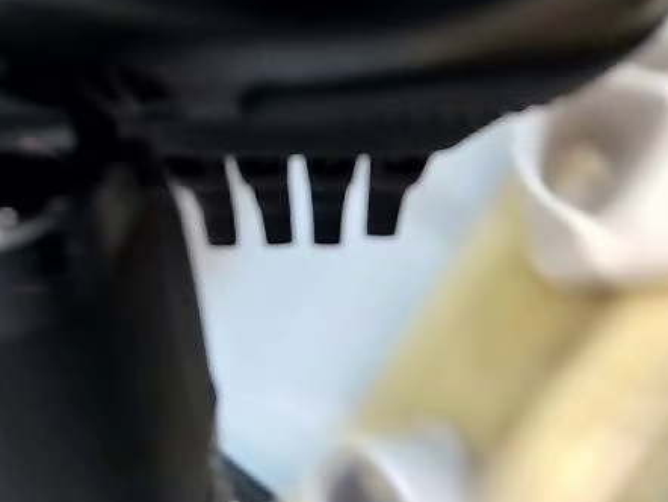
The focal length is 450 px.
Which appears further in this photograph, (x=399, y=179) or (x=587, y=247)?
(x=587, y=247)

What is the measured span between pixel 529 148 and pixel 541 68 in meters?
0.220

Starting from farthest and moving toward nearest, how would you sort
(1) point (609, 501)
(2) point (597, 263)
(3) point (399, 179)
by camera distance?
1. (2) point (597, 263)
2. (1) point (609, 501)
3. (3) point (399, 179)

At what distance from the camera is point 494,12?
1.79 inches

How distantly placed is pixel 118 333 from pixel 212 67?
1.29 inches

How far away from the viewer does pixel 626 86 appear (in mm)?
238

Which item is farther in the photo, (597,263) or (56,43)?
(597,263)

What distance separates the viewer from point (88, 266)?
1.95 inches

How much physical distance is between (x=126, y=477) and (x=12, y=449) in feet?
0.048

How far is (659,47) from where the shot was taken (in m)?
0.234

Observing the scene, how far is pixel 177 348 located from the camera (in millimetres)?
64

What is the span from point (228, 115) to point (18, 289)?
0.029 metres

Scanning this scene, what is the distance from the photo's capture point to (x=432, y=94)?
2.10 inches

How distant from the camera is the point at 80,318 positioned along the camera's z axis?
0.050 metres

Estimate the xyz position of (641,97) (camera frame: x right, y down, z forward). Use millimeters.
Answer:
(151, -76, 227)

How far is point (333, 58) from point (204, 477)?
69 mm

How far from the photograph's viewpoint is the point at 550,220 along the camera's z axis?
0.243m

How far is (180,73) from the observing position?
1.92 inches

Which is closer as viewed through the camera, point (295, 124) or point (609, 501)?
point (295, 124)

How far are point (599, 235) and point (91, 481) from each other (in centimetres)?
22.2

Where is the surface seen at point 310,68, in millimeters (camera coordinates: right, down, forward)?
(-3, -20, 49)

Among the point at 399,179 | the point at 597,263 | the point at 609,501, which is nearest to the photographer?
the point at 399,179

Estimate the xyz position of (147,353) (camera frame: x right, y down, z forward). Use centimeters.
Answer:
(-2.4, 1.3, 5.9)
